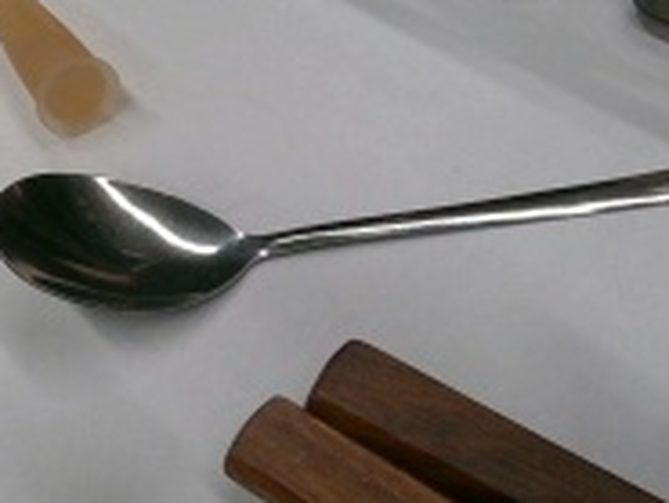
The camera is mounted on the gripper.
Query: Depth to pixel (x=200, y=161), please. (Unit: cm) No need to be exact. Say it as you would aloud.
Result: eighteen centimetres
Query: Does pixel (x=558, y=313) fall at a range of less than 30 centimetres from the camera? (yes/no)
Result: yes
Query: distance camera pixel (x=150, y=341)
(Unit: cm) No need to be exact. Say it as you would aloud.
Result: fifteen centimetres
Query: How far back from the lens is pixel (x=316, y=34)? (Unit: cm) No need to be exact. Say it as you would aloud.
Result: twenty-one centimetres
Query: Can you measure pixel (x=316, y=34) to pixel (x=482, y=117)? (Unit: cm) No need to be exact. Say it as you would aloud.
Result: five centimetres
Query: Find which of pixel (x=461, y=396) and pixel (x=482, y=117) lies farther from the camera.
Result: pixel (x=482, y=117)
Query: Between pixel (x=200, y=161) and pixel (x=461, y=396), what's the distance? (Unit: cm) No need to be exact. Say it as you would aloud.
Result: eight centimetres
